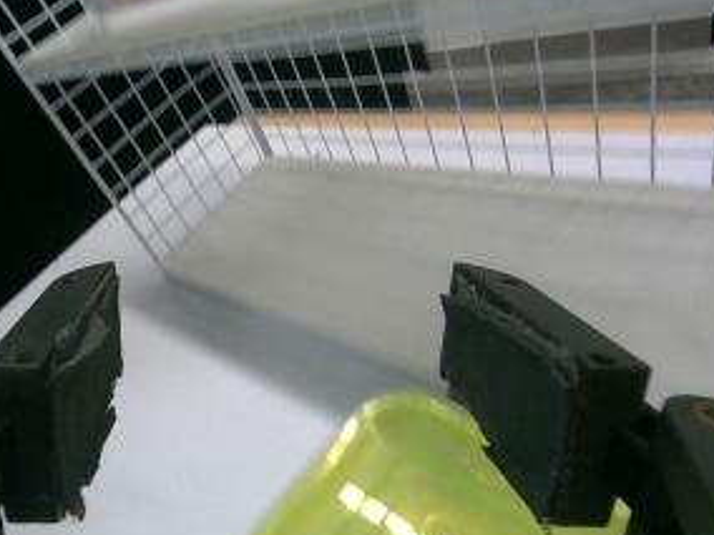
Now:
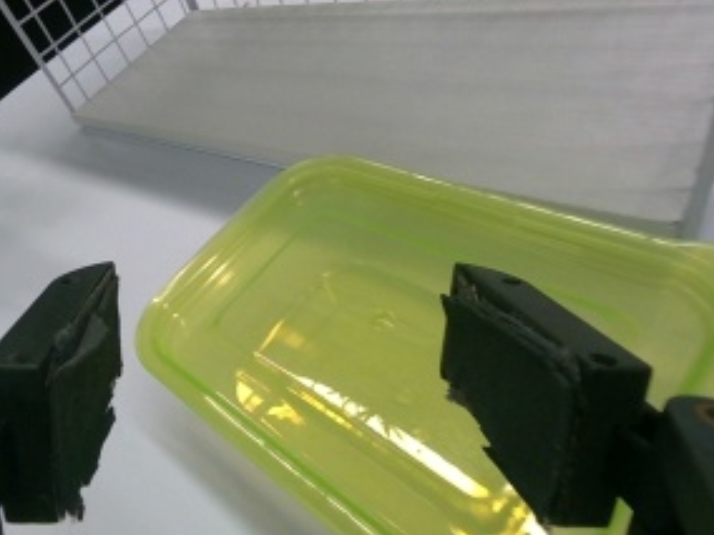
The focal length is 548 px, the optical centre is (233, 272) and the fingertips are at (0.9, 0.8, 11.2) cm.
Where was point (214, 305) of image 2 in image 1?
out of view
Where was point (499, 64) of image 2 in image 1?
[579, 264]
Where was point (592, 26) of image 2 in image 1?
[676, 229]
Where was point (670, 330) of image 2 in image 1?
out of view
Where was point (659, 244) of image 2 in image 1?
out of view
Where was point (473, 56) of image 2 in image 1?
[552, 251]
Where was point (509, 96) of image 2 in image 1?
[593, 307]
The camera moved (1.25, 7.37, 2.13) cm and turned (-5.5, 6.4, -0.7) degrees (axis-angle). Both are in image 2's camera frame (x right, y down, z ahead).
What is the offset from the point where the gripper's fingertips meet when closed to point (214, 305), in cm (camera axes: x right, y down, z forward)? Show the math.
In image 1: out of view, so can't triangulate
Estimated depth ≈ 19.7 cm
Right of the camera = (x - centre x) * depth / focal length = (214 - 233) * 19.7 / 548 = -0.7 cm
Down from the camera = (y - centre y) * depth / focal length = (305 - 272) * 19.7 / 548 = 1.2 cm
From the fingertips = (right, down, depth) - fingertips = (-0.7, 1.2, 19.7) - (0.9, 0.8, 11.2) = (-1.6, 0.4, 8.5) cm
Between the fingers? no
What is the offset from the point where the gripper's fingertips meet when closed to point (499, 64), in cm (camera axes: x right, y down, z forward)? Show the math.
In image 1: (579, 264)
Lens distortion: small
Without the rotation = (579, 264) rotated by (5.5, -6.4, 0.7) degrees = (501, 217)
Disparity in y = 217 - 64 = 153 px
Pixels from centre = 217 - 272 = -55 px
Depth = (focal length * move down - pixels from centre * move ahead) / disparity = (548 * 7.37 - (-55) * 2.13) / 153 = (4038.76 - (-117.15)) / 153 = 4155.91 / 153 = 27.2 cm
Right of the camera ≈ 13.3 cm
Down from the camera ≈ -10.5 cm
From the fingertips = (right, down, depth) - fingertips = (13.3, -10.5, 27.2) - (0.9, 0.8, 11.2) = (12.4, -11.3, 16.0) cm
Between the fingers? no
